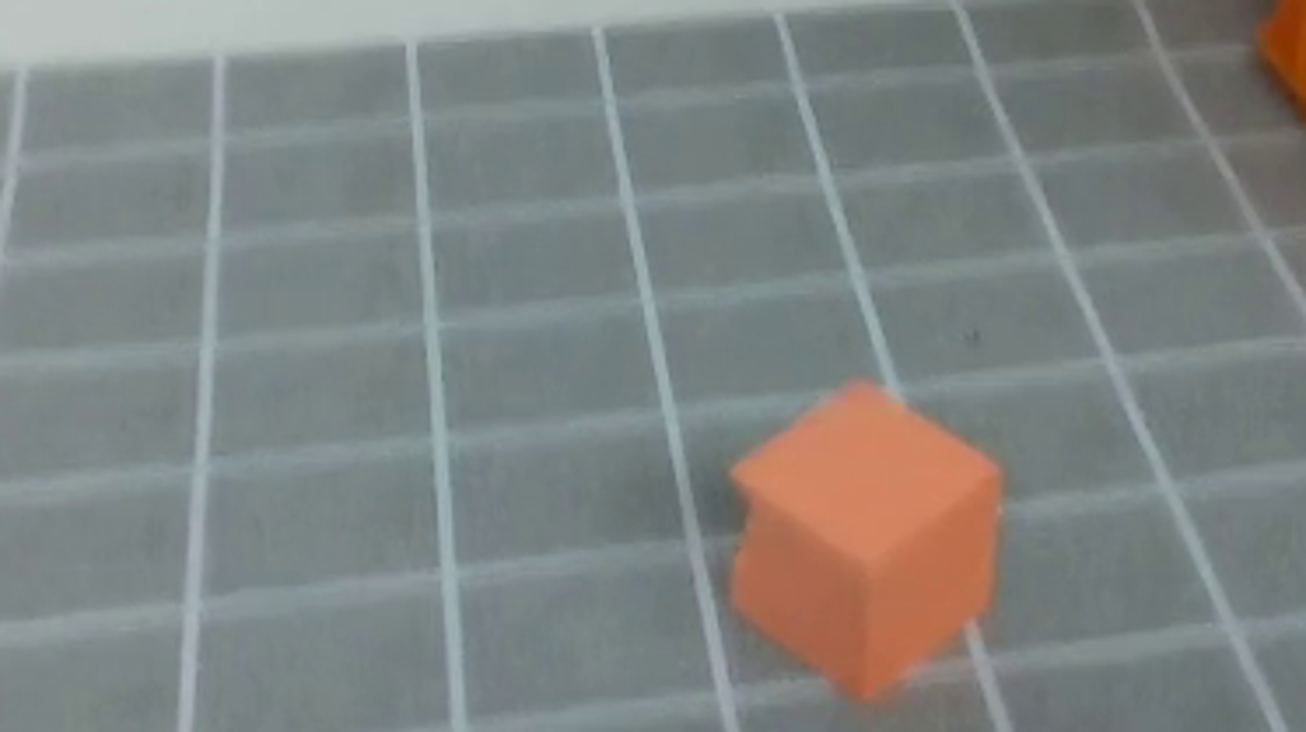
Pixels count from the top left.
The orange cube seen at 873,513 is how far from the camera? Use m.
0.381m

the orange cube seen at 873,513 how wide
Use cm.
5.5cm

